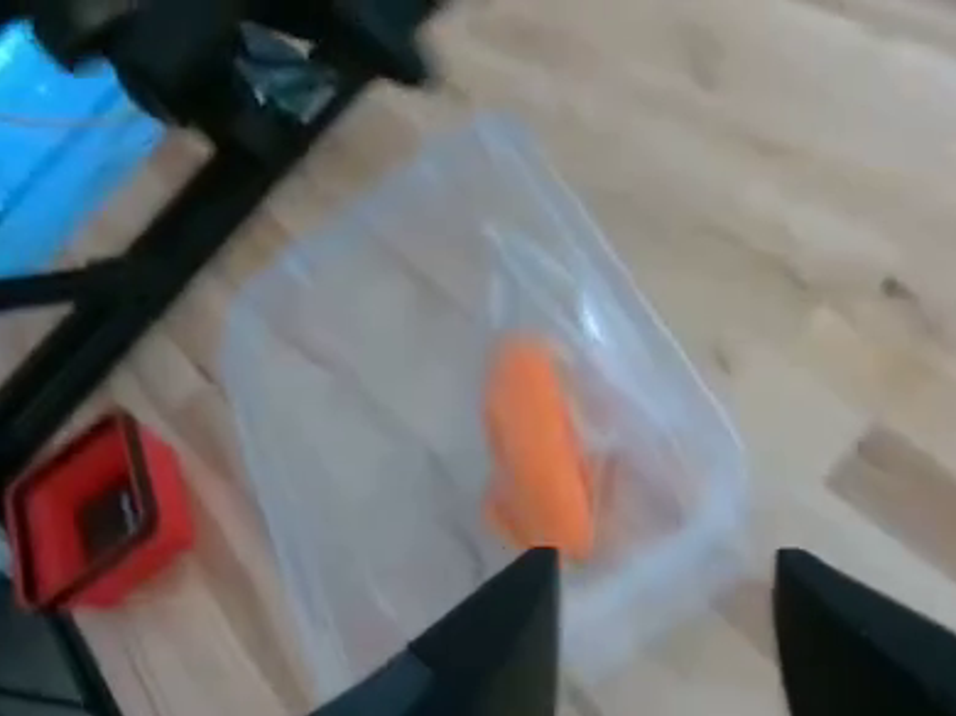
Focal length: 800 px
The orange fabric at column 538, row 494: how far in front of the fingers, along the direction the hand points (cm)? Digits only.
29

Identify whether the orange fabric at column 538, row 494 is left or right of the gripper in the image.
left

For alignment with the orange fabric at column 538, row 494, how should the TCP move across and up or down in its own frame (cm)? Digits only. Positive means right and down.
-4, 12

